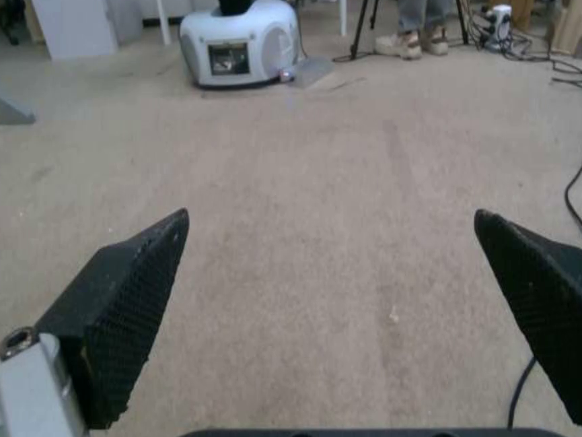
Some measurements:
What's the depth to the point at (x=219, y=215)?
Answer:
785mm.
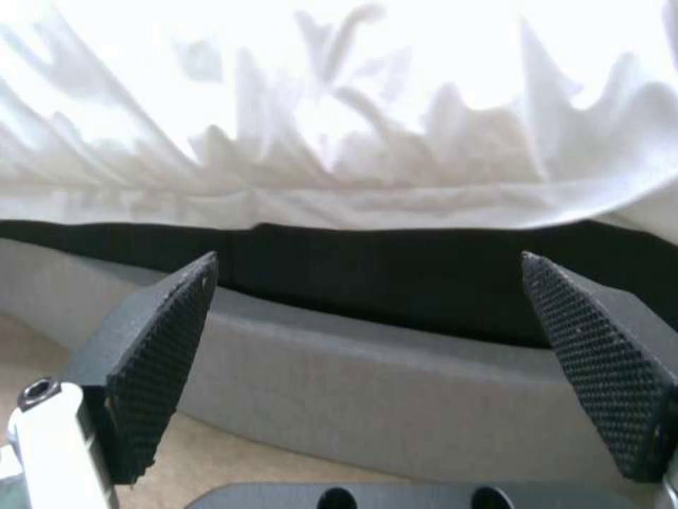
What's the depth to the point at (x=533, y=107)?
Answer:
249mm.
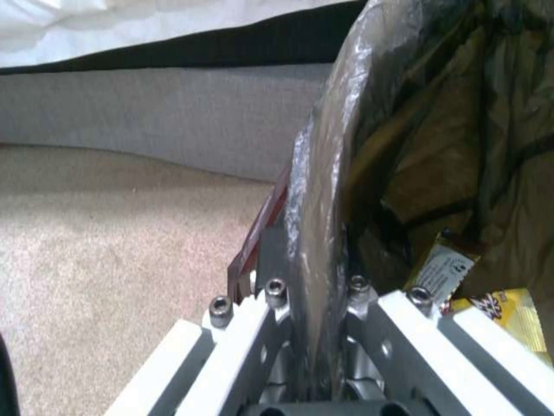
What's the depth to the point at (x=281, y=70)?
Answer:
481mm.
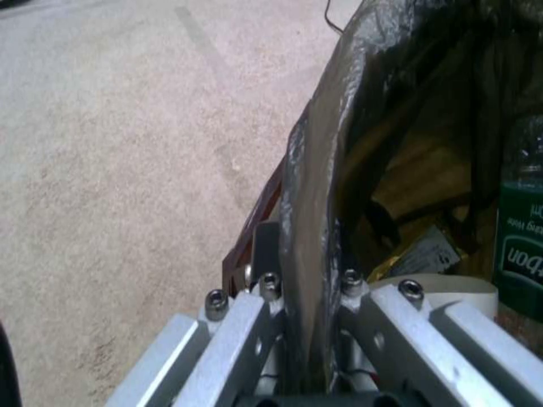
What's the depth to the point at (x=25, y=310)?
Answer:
385mm.
